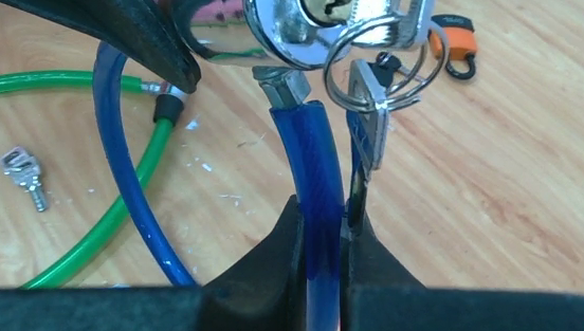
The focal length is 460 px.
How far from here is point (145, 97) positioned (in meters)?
0.38

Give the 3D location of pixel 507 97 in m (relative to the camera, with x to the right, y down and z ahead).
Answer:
(0.205, -0.064, 0.409)

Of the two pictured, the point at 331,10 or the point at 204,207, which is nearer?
the point at 331,10

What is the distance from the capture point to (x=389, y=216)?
0.34 m

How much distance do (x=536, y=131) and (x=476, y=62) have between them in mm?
92

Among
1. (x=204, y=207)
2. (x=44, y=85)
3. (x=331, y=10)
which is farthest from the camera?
(x=44, y=85)

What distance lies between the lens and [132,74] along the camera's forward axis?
0.40 m

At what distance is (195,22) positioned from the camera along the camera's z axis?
9.9 cm

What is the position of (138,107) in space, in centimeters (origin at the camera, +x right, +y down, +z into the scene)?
(-12.0, -4.7, 37.7)

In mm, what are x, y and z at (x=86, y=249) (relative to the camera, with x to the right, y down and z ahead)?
(-126, 51, 300)

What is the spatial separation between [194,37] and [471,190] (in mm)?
302

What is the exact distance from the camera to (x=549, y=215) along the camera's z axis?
1.125 ft

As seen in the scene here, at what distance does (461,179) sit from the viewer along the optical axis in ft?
1.17

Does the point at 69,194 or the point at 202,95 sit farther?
the point at 202,95

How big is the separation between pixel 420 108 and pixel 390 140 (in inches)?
1.94

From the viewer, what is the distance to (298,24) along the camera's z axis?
0.08m

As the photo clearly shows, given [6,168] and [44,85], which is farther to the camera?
[44,85]

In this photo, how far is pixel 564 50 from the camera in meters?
0.45

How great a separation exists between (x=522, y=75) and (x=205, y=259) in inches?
13.52

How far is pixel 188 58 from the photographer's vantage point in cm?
11.2

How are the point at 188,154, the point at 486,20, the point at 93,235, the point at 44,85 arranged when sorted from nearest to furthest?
the point at 93,235, the point at 188,154, the point at 44,85, the point at 486,20

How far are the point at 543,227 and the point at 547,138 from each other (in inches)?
3.78
